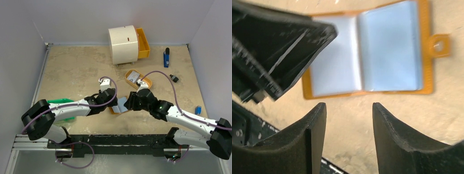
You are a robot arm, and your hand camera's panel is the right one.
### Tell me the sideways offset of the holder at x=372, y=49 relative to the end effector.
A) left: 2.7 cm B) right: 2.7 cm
B

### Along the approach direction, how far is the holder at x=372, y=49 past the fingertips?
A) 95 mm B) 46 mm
A

